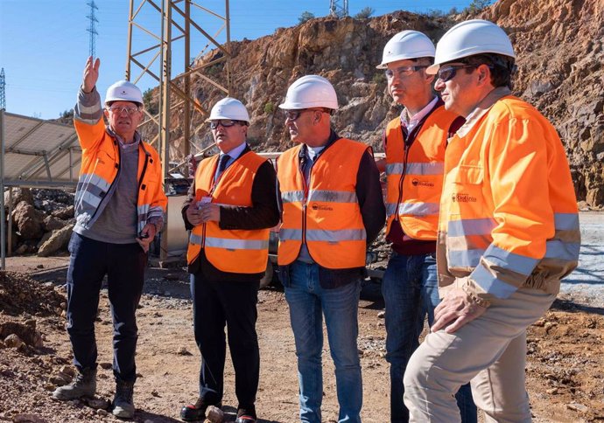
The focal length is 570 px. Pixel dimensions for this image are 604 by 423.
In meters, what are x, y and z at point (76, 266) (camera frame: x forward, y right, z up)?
(3.66, -1.44, -0.35)

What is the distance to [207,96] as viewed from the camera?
4150 cm

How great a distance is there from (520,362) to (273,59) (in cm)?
3572

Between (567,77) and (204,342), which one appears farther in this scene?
(567,77)

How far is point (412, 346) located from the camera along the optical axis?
316cm

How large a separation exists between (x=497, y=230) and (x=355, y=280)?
1.45 metres

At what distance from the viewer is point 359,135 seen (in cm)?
2875

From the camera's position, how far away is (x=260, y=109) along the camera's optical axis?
35.1 meters

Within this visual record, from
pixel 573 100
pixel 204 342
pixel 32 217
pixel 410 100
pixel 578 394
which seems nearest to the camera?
pixel 410 100

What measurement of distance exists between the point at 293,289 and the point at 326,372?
82.3 inches

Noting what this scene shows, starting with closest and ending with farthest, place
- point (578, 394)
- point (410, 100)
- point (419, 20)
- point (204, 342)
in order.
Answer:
point (410, 100)
point (204, 342)
point (578, 394)
point (419, 20)

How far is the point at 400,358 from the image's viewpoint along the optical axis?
123 inches

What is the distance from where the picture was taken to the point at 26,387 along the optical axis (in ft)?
12.1

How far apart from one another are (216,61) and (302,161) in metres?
10.3

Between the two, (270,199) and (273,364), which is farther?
(273,364)

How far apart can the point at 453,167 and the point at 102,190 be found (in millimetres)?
2345

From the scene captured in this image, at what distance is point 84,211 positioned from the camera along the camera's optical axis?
3693 mm

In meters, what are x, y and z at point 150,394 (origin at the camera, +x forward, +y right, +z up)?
(4.31, -1.14, -1.38)

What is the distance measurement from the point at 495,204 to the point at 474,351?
1.72ft

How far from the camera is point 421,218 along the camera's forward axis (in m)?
2.98

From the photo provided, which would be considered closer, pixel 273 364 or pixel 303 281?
pixel 303 281

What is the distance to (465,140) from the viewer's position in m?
2.25

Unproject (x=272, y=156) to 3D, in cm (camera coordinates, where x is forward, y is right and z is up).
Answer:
(964, -49, 94)
